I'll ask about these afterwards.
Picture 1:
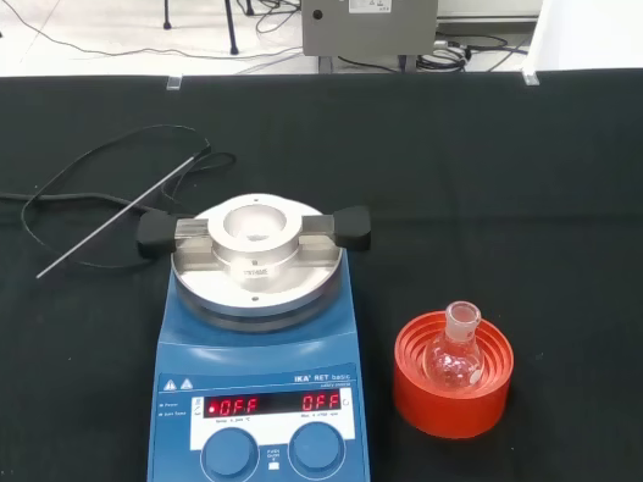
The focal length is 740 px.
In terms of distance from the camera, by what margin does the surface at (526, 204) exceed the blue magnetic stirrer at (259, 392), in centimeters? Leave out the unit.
26.0
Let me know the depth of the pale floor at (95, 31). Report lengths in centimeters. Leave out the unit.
288.8
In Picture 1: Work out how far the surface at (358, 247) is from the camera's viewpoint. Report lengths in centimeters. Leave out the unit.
60.2
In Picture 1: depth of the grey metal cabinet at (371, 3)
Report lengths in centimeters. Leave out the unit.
235.7
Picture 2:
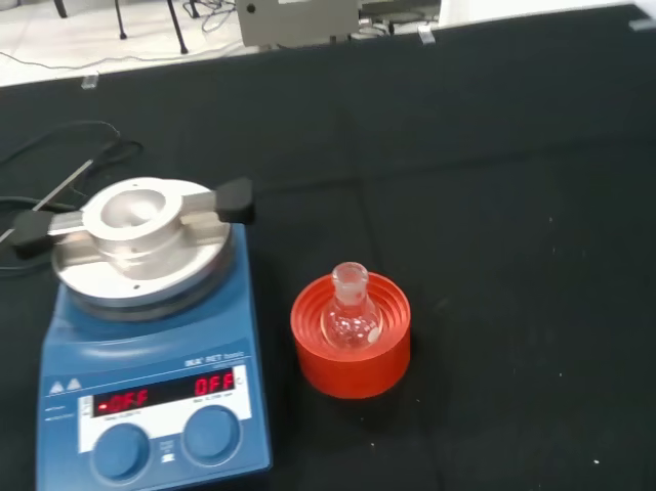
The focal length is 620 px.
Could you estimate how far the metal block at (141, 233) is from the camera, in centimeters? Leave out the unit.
47.6
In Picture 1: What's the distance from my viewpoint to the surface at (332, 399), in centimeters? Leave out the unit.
55.8
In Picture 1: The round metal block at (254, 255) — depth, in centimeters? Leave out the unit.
58.8
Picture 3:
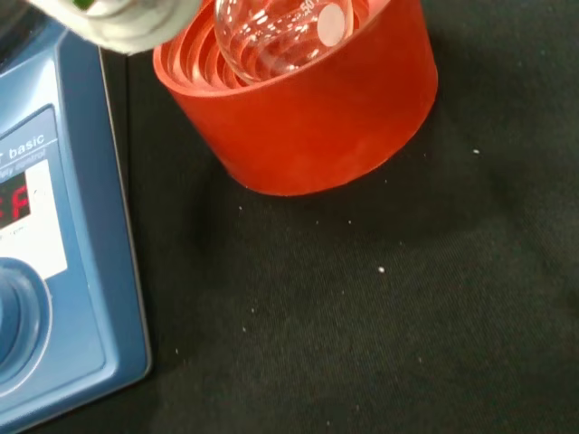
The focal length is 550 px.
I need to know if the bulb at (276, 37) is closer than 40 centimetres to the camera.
Yes
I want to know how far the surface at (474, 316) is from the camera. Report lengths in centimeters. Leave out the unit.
14.8
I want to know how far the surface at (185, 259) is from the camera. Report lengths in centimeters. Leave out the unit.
20.1
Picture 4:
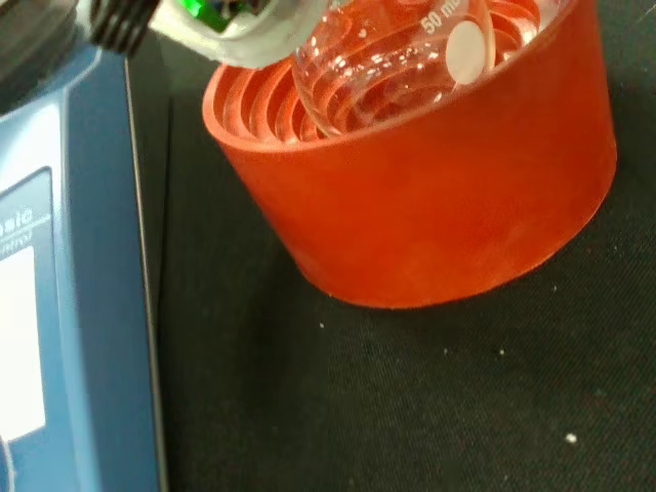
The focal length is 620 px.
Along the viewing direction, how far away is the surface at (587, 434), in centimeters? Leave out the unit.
11.1
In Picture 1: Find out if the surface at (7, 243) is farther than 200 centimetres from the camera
No
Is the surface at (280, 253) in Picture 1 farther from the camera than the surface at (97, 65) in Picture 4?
Yes
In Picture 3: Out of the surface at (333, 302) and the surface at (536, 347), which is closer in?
surface at (536, 347)
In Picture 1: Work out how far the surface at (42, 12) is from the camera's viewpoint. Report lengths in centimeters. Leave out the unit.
301.8
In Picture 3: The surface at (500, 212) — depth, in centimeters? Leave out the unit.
16.4
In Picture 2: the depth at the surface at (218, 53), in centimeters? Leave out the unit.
254.2
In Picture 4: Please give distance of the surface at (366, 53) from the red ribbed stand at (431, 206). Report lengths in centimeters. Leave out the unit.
4.4
